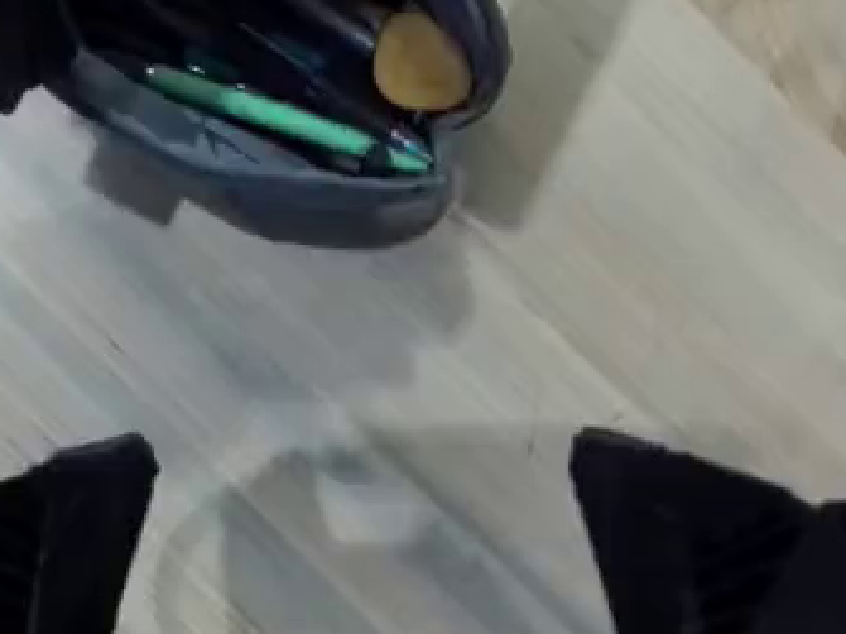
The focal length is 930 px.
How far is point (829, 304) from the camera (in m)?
0.389
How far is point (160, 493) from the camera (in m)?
0.396
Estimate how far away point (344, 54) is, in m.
0.356
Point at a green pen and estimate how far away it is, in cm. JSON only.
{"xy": [241, 104], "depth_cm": 35.9}
